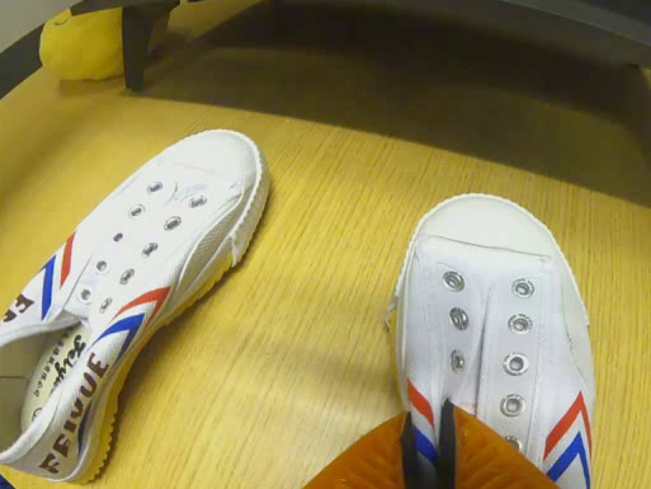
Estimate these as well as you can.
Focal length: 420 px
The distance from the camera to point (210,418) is 161 millimeters.
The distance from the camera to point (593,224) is 198 millimeters.
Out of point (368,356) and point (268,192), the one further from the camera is point (268,192).
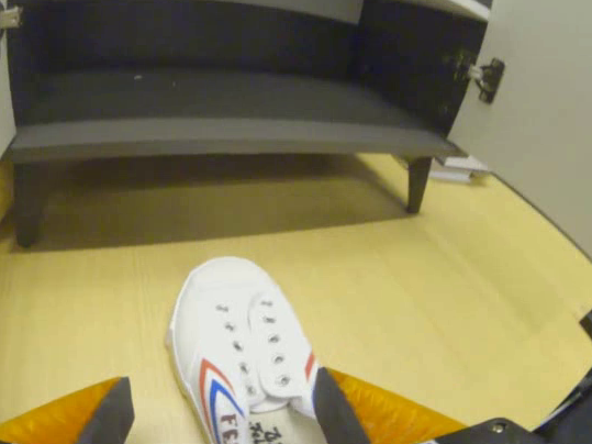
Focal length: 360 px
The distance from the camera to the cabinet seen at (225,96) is 340 millimeters.
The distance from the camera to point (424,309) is 326 millimeters.
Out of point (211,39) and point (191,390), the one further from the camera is point (211,39).
